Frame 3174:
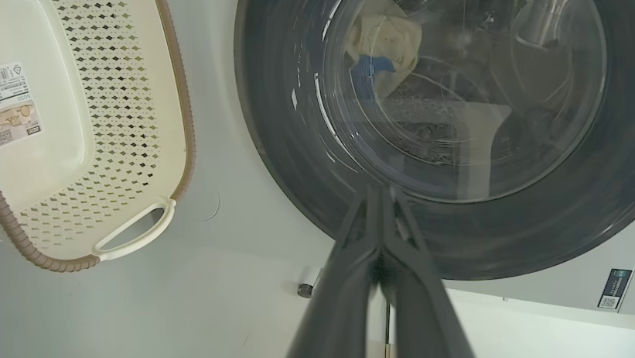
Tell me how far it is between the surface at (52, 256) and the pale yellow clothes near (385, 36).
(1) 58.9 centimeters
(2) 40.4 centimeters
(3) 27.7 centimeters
2
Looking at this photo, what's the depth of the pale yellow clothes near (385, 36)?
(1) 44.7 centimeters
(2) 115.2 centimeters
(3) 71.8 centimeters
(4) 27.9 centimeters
1
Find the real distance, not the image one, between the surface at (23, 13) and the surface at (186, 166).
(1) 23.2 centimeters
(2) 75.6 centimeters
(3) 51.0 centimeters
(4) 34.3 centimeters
1
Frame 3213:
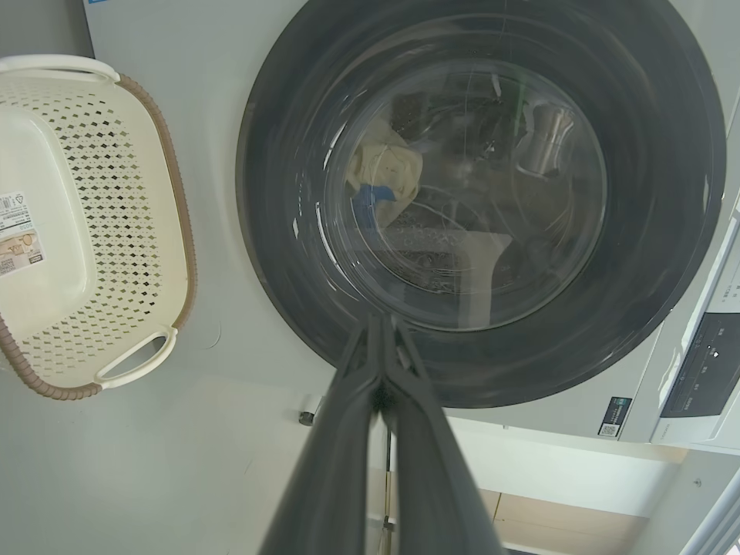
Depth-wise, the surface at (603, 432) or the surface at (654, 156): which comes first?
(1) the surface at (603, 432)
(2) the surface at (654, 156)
2
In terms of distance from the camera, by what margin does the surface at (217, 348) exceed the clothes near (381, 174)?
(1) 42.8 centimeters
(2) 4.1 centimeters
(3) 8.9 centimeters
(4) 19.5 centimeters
3
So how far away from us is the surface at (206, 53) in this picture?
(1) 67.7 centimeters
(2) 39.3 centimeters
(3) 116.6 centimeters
2
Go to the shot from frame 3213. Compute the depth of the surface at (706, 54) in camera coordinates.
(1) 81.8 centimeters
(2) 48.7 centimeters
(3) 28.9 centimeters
3
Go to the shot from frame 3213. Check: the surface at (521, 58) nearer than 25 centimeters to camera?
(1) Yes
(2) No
2
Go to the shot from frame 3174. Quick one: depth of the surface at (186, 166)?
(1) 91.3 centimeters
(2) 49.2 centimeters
2
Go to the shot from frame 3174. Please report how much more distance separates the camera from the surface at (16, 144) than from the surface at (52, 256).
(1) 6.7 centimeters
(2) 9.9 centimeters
1
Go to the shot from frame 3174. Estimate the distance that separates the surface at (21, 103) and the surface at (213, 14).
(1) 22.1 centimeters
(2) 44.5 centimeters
1
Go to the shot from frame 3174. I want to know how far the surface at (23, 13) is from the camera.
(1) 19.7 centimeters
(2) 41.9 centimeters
2
